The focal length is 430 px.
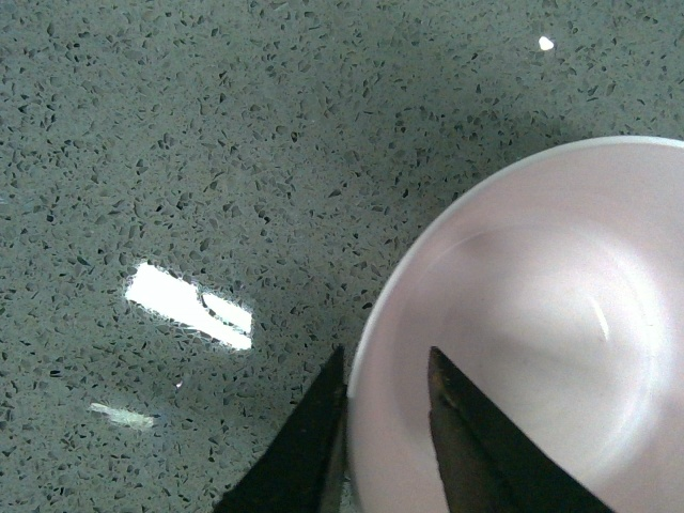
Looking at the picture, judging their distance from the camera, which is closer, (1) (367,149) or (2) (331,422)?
(2) (331,422)

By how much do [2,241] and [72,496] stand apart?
0.08 metres

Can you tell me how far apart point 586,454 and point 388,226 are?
3.66 inches

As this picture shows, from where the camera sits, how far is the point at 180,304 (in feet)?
0.40

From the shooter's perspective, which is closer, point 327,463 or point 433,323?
point 327,463

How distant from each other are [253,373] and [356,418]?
0.152 feet

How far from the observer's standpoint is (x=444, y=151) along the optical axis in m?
0.13

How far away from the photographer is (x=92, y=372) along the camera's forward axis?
0.12 m

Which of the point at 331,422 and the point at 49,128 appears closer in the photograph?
the point at 331,422

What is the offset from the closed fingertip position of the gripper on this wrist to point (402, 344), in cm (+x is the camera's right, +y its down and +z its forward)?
(1.0, 0.2, 2.6)

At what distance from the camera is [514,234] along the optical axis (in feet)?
0.41

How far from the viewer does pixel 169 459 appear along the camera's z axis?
0.12 metres

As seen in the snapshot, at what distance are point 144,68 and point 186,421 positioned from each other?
4.00 inches

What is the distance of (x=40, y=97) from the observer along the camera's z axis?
0.12 meters

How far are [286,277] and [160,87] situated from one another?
0.06 m

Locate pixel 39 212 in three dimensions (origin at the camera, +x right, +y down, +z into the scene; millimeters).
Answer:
(-85, -14, 118)

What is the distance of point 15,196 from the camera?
0.12 metres

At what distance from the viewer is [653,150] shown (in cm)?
8.4

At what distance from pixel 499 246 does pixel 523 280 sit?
1.3 cm

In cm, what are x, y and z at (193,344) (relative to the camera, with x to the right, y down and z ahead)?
(-4.3, 2.4, 12.3)

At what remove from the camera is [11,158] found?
117 mm

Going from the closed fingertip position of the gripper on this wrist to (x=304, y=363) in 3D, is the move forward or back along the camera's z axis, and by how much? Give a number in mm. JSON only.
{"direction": "forward", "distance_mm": 25}

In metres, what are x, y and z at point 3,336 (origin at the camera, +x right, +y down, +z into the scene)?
(-0.095, 0.021, 0.119)

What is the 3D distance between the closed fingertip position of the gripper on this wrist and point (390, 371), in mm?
25

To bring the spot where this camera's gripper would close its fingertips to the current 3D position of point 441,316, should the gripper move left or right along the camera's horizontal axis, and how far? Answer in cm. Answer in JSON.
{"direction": "right", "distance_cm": 2.2}
